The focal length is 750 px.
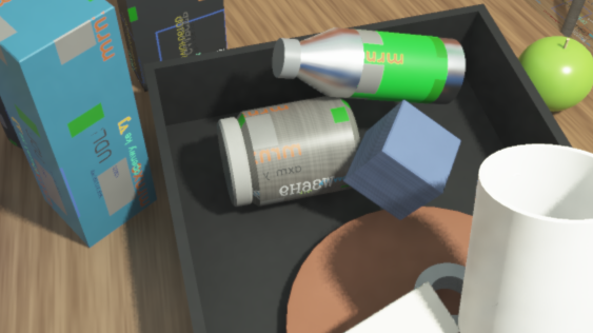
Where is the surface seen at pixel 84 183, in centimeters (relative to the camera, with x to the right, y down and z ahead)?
(-15.7, 1.3, 54.9)

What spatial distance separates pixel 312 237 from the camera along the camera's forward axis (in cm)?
61.0

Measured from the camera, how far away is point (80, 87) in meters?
0.488

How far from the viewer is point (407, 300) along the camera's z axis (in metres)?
0.500

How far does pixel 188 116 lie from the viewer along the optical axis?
679mm

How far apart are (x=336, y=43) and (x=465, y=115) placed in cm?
17.7

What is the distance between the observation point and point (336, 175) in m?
0.590

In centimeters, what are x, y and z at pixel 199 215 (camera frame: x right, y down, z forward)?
(-8.0, 4.1, 62.1)

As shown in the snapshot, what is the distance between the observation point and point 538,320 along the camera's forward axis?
44.1 centimetres

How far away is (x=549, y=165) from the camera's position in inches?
18.81

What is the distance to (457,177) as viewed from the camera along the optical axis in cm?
65.0

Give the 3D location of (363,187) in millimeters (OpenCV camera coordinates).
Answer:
(49, 15, 563)

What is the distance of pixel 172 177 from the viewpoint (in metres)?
0.554
